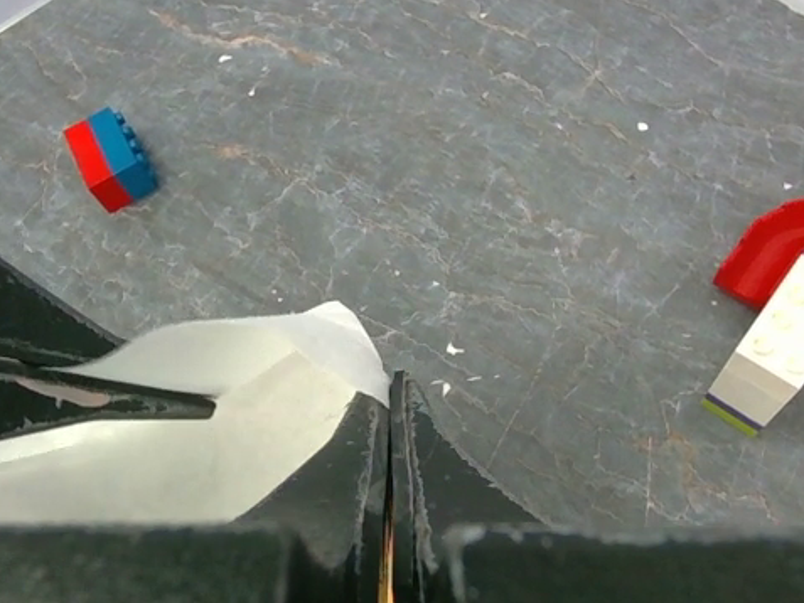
From the camera, how far is the red-and-blue brick near (110, 159)? Use a full sentence.
=> Relative to the camera, the red-and-blue brick near (110, 159) sits at a depth of 50.7 centimetres.
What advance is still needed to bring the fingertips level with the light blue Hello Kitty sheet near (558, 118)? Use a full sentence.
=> No light blue Hello Kitty sheet in view, so I can't say.
